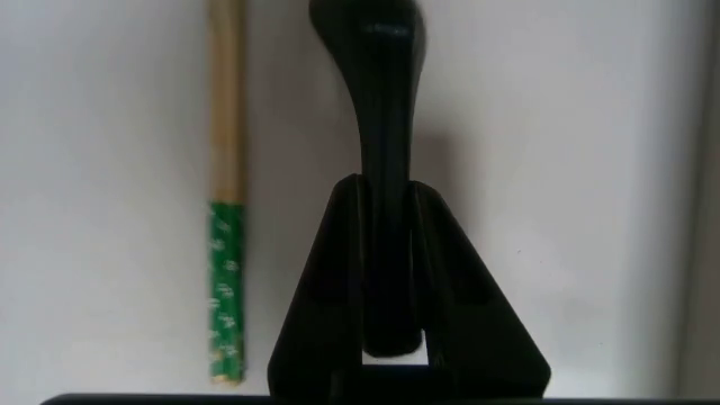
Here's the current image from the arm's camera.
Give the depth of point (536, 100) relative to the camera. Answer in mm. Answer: 147 mm.
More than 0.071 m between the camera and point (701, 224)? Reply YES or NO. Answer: YES
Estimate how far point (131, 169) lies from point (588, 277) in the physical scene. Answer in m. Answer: It comes to 0.196 m.
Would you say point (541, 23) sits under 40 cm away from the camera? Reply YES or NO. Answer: YES
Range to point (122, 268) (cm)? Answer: About 15.2 cm from the camera.
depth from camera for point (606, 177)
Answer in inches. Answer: Approximately 6.0 in.
